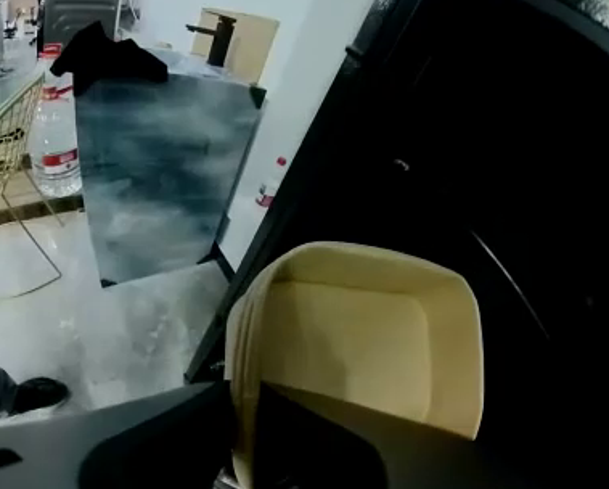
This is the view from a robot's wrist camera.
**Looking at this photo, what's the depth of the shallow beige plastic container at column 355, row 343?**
Estimated at 6.1 in.

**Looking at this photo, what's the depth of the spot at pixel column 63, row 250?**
Estimated at 30.1 in.

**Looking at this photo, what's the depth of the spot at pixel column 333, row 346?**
Estimated at 5.8 in.

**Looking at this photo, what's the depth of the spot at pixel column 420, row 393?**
Estimated at 6.6 in.

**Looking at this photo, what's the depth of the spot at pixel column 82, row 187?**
Estimated at 18.8 in.

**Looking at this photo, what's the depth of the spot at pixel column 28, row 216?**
Estimated at 28.7 in.

